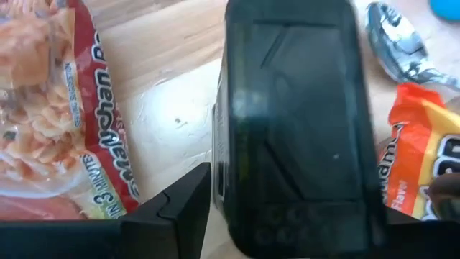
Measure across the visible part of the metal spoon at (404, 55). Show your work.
Actual span ≈ 2.6 cm
Endpoints: (386, 71), (422, 41)
Span in pixels = √((422 - 386)² + (71 - 41)²) = 47 px
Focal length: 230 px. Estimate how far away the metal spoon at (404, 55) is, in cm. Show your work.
Depth = focal length × actual span / span in pixels = 230 × 2.6 / 47 = 12.7 cm
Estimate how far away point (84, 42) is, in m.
0.09
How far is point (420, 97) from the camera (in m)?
0.10
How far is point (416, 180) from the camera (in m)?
0.10
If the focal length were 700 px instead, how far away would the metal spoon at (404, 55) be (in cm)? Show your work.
Depth = focal length × actual span / span in pixels = 700 × 2.6 / 47 = 38.7 cm
